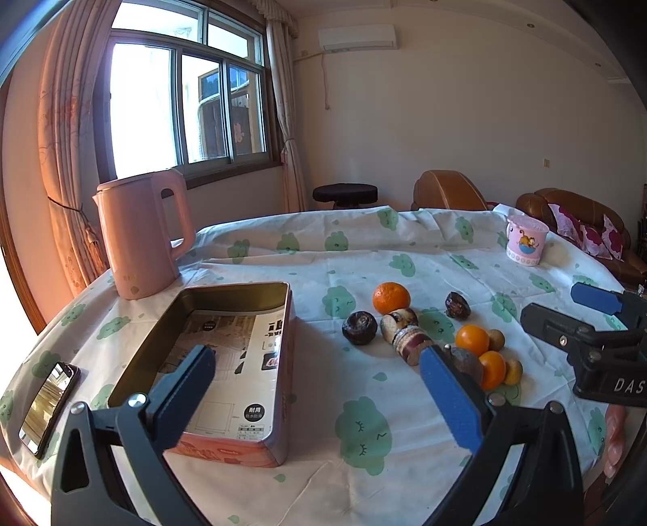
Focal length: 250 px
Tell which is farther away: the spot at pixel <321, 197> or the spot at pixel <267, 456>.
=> the spot at pixel <321, 197>
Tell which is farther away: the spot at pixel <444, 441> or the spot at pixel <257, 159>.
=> the spot at pixel <257, 159>
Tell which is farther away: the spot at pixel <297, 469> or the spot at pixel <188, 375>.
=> the spot at pixel <297, 469>
